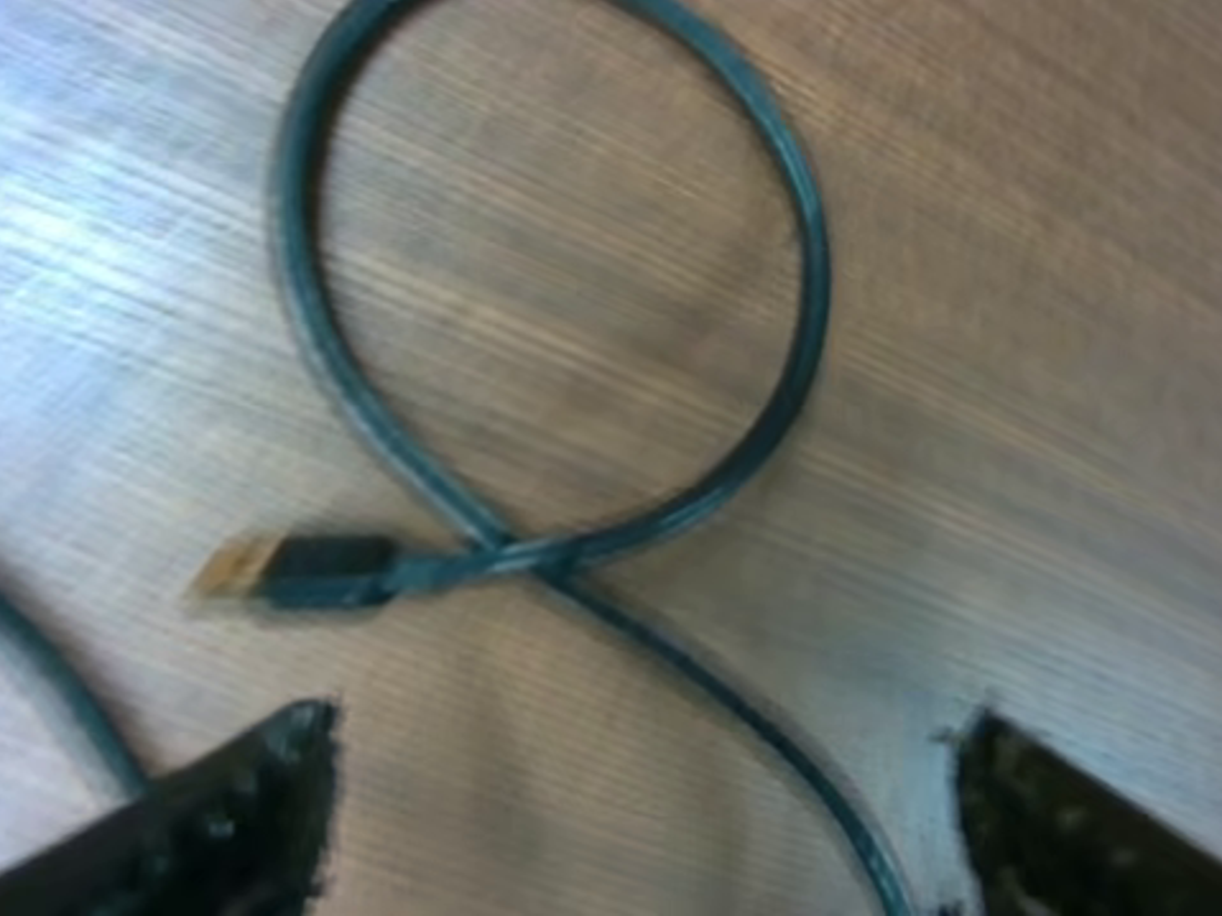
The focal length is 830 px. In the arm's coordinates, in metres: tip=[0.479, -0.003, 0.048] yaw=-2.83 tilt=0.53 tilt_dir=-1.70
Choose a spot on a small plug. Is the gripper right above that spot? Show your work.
Small plug: at (304, 572)
Going straight down, the gripper lands at: (576, 646)
Gap right in the image ≈ -0.044 m
Gap up in the image ≈ 0.015 m
Image right, in the arm's axes = (cos(yaw), sin(yaw)) = (cos(-2.83), sin(-2.83)) = (-0.952, -0.307)
Image up, in the arm's axes = (-sin(yaw), cos(yaw)) = (0.307, -0.952)
Move = gap right * image right + gap up * image up = -0.044 * (-0.952, -0.307) + 0.015 * (0.307, -0.952) = (0.046, -0.001) m
Goal = tip + move = (0.479, -0.003) + (0.046, -0.001) = (0.525, -0.004) m
Length of the move = sqrt(0.046^2 + (-0.001)^2) = 0.046 m
Lined up (within 0.02 m)? 0.046 >= 0.02, so no
